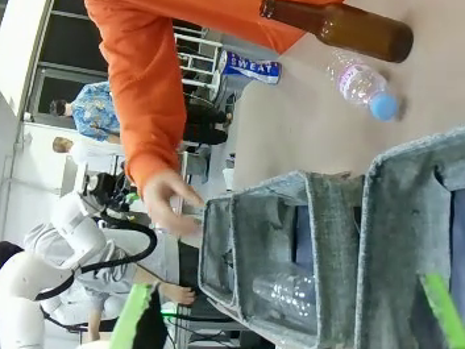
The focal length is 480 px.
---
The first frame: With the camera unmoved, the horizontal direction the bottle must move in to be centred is left.
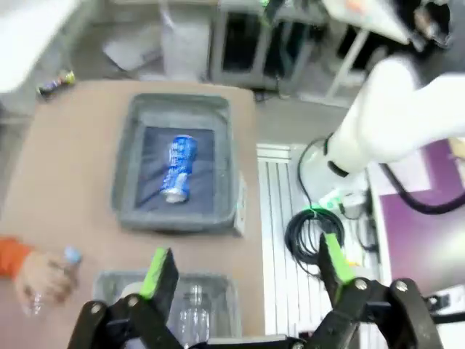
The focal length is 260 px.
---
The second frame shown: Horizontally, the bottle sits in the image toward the left.
